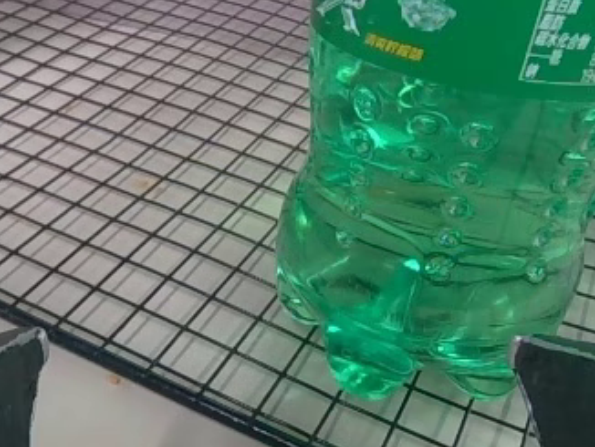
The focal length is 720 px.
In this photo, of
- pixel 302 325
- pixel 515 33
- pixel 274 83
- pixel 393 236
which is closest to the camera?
pixel 515 33

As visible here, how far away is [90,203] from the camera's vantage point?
0.20 m

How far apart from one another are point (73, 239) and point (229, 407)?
7.0 cm

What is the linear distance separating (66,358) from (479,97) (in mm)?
101

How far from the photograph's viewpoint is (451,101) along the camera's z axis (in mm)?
120

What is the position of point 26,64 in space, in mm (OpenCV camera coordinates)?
(-103, -60, 269)

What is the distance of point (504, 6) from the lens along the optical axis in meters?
0.11

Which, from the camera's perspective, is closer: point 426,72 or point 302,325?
point 426,72

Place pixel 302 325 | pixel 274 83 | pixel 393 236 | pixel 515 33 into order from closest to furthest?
pixel 515 33 < pixel 393 236 < pixel 302 325 < pixel 274 83

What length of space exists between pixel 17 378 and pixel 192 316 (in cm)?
8.9

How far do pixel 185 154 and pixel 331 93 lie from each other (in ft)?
0.35

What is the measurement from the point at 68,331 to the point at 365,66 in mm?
90

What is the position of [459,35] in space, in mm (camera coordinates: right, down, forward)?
(24, -28, 112)

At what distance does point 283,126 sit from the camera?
10.03 inches

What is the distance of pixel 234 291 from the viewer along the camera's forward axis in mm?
183

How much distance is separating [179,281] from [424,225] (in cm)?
7.2

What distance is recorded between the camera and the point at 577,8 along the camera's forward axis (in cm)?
10.8

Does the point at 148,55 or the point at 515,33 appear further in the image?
the point at 148,55

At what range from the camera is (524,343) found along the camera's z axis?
0.349ft

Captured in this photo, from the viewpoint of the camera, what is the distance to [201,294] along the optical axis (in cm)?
18.0

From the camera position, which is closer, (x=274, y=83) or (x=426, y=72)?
(x=426, y=72)

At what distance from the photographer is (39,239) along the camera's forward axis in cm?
18.8

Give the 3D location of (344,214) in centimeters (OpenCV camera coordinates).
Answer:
(0.9, -0.1, 14.4)
